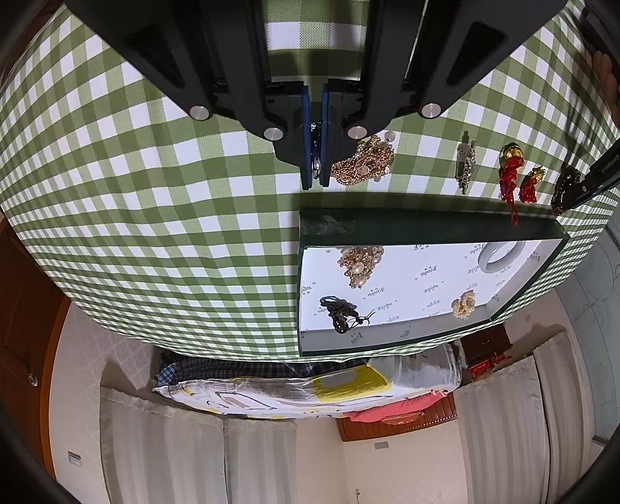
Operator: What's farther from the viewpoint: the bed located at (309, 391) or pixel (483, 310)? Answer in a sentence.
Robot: Comparing how far the bed located at (309, 391) and pixel (483, 310) are from the camera, the farther is the bed located at (309, 391).
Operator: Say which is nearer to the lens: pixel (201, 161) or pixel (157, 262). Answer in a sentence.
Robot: Between pixel (157, 262) and pixel (201, 161), the nearer to the camera turns out to be pixel (201, 161).
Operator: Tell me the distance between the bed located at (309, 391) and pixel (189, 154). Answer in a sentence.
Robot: The estimated distance from pixel (189, 154) to the bed located at (309, 391) is 663 millimeters.
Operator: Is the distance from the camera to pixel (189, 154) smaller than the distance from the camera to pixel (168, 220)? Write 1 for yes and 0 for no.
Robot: 1
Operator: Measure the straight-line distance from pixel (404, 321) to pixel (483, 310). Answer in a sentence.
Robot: The real-world distance between pixel (404, 321) and pixel (483, 310) is approximately 161 millimeters.
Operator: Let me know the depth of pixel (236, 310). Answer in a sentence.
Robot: Seen from the camera, pixel (236, 310) lies at a depth of 250 millimeters.
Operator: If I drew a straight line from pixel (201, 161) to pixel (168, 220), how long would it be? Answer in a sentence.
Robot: Pixel (168, 220) lies at a distance from pixel (201, 161) of about 58 millimeters.
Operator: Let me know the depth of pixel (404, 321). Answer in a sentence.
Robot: The z-distance from the camera to pixel (404, 321) is 313 millimeters.
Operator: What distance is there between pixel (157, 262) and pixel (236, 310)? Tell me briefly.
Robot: Straight-line distance, pixel (157, 262) to pixel (236, 310): 107 millimeters.
